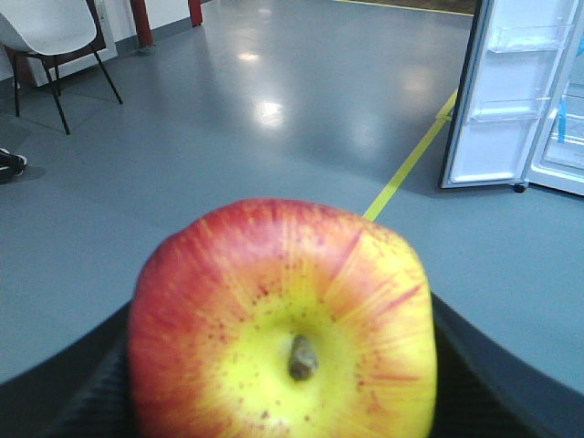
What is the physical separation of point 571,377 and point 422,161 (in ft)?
4.135

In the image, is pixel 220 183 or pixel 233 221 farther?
pixel 220 183

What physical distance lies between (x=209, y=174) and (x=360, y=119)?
1.032 metres

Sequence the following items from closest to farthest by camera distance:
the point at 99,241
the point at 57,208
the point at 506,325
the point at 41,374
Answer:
the point at 41,374
the point at 506,325
the point at 99,241
the point at 57,208

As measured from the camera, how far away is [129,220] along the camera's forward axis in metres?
1.995

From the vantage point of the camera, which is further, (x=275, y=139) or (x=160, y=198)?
(x=275, y=139)

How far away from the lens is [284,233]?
0.298ft

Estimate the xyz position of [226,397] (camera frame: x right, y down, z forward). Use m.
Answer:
(-0.012, 0.036, 0.084)

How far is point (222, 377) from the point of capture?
0.276 ft

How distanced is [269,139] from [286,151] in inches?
6.67

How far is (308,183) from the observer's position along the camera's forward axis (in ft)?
7.220

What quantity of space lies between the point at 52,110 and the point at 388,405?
3.341m

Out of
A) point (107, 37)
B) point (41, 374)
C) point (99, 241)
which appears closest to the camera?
point (41, 374)

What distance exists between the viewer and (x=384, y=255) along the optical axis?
93 millimetres

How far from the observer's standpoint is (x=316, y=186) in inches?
85.72

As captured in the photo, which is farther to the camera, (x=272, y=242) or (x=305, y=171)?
(x=305, y=171)

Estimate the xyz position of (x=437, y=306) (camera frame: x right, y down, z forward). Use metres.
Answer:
(0.034, 0.023, 0.104)

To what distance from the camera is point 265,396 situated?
0.086 metres

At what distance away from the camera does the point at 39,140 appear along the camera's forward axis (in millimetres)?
2629

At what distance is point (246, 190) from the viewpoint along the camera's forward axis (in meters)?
2.163

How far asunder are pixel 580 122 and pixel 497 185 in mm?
419

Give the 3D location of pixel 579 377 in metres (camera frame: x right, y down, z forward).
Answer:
(0.850, 0.508, 1.330)
